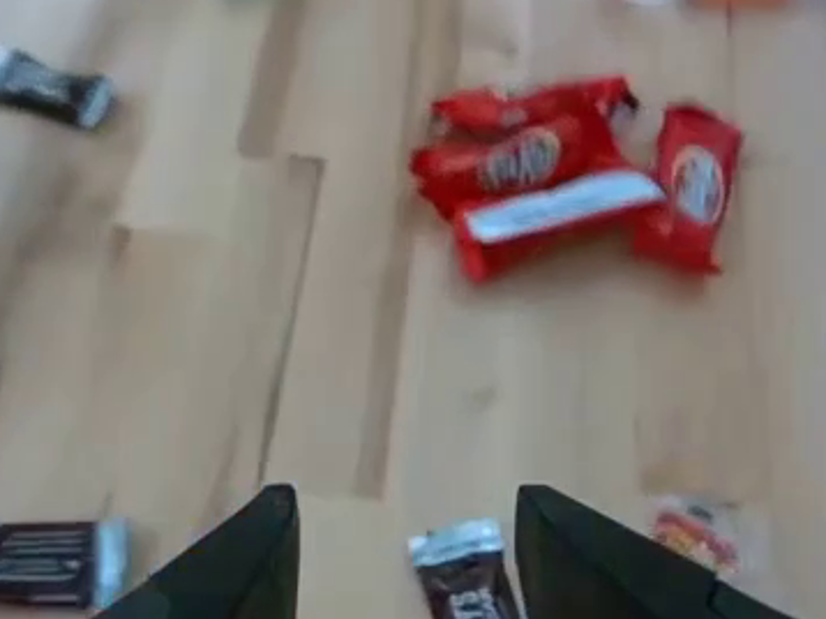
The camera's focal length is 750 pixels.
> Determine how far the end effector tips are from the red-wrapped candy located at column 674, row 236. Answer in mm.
226
